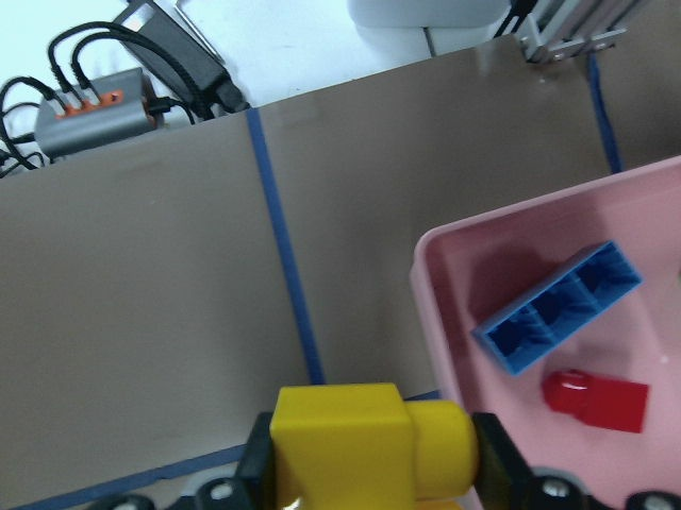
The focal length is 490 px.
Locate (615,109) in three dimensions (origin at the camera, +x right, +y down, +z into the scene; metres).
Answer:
(0.201, -0.109, 0.364)

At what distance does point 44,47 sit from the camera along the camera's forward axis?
17.67 inches

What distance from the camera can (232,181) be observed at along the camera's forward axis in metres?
0.363

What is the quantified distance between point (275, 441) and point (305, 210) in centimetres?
24.2

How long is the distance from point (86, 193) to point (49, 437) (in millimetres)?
176

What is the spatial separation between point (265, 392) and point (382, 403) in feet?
0.737

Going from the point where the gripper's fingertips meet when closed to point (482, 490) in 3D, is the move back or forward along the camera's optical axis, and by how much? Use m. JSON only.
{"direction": "back", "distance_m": 0.018}

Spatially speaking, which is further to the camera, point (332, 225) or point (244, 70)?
point (244, 70)

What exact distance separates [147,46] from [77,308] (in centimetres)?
20.7

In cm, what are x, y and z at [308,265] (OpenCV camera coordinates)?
(-2.5, 0.6, 35.7)

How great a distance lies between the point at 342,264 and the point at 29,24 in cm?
37.5

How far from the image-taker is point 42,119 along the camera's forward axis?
1.351 ft

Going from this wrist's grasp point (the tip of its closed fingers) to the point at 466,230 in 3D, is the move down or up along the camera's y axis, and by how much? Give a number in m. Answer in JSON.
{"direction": "up", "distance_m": 0.072}

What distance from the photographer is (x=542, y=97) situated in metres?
0.365

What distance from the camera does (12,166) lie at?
1.352ft

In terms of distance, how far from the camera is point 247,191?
0.362 meters

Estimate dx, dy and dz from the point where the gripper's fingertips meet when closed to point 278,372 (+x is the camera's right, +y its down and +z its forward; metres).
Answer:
(-0.059, 0.025, 0.190)

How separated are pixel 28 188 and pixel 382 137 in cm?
26.5

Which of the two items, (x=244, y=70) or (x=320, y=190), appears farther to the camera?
(x=244, y=70)

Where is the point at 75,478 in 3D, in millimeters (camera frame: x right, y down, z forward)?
(-188, 156, 345)

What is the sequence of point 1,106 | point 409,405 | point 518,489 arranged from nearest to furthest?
point 518,489 → point 409,405 → point 1,106

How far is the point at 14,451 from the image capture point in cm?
34.7

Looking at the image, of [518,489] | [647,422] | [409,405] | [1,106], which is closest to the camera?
[518,489]

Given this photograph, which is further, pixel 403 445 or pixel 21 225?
pixel 21 225

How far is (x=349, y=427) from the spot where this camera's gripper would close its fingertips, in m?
0.033

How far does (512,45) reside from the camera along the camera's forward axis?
0.365m

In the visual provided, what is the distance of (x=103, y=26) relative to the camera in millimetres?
379
